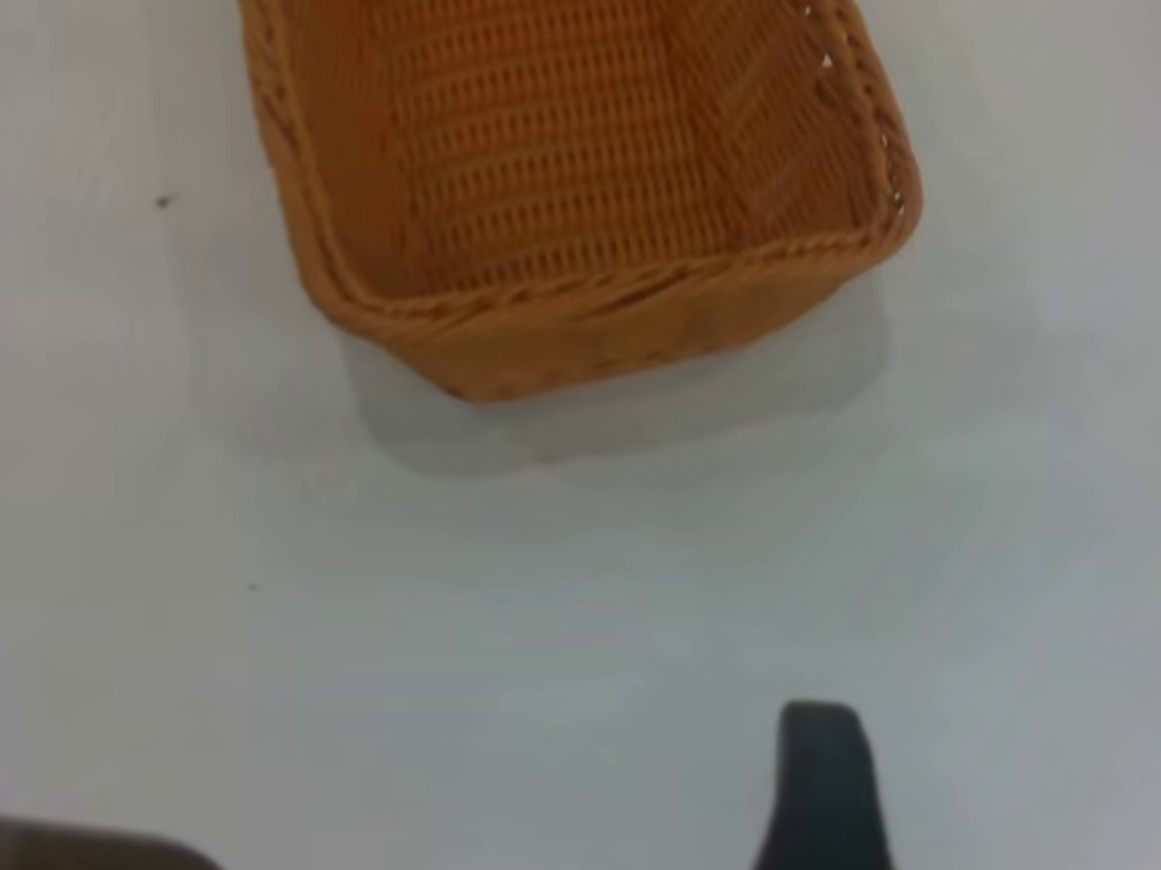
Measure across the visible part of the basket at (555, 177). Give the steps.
Real size ≈ 19.7 cm
Edge pixels: (279, 184), (919, 184)
Size in pixels = 919 - 279 = 640 px
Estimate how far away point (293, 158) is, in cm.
38.2
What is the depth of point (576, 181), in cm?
49.7
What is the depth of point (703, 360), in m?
0.475
